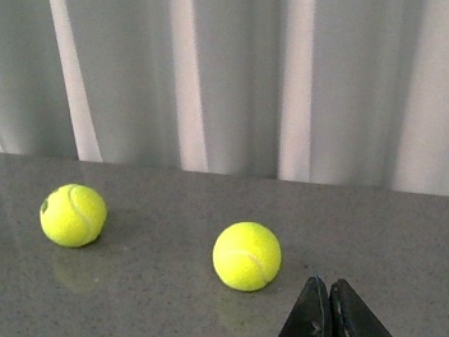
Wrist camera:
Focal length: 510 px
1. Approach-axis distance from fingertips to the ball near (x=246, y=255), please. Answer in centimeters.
31
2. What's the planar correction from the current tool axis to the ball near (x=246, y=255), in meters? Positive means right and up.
[-0.04, -0.24]
